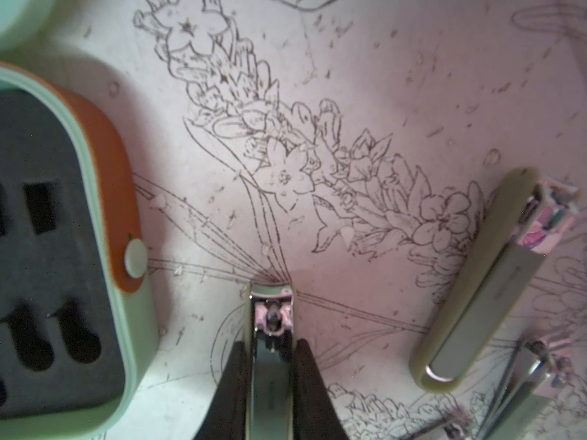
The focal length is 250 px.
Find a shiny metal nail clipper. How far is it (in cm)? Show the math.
Pixel: (271, 301)
Edges: (251, 361), (291, 361)
Apparent size = 291 - 251 = 40 px
Real size ~ 1.4 cm
Depth = focal length * real size / apparent size = 250 * 1.4 / 40 = 8.8 cm
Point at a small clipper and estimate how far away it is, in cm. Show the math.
Pixel: (532, 213)
Edges: (439, 392), (550, 177)
Apparent size = sqrt((550 - 439)**2 + (392 - 177)**2) = 242 px
Real size ~ 8.4 cm
Depth = focal length * real size / apparent size = 250 * 8.4 / 242 = 8.7 cm
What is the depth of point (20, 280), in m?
0.079
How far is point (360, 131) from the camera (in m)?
0.087
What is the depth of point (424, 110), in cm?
8.7
